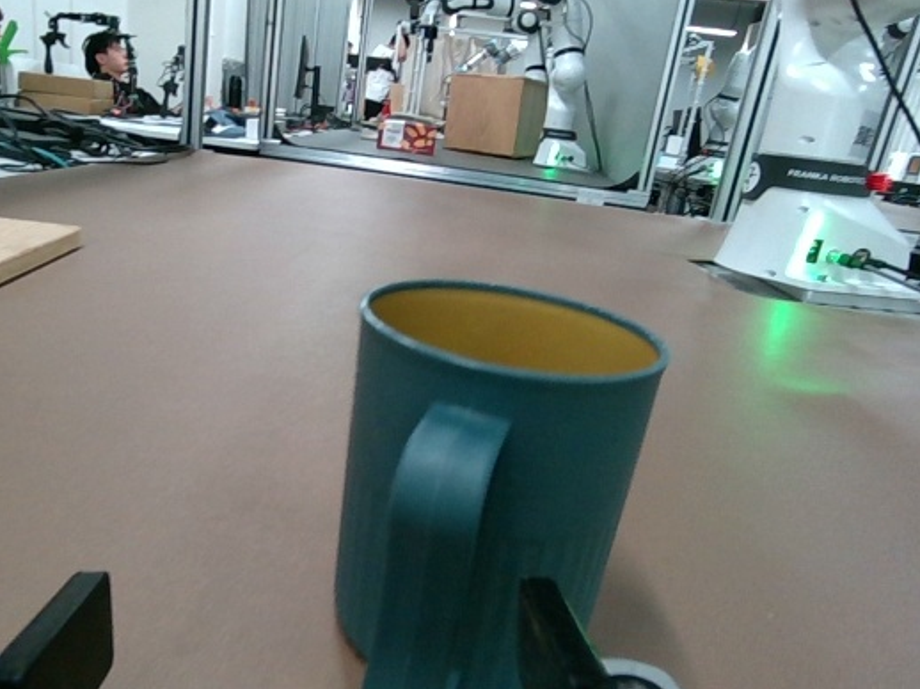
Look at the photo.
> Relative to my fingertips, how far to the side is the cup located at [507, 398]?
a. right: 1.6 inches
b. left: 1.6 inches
a.
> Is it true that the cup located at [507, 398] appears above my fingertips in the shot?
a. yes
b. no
a.
